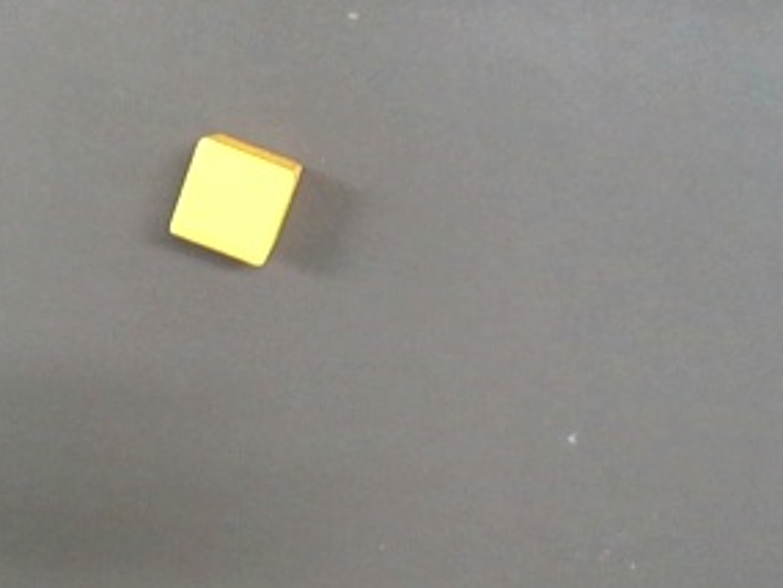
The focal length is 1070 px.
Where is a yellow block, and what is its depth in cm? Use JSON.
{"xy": [232, 204], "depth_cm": 52.3}
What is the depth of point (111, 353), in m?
0.599
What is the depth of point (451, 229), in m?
0.571
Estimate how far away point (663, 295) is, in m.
0.573
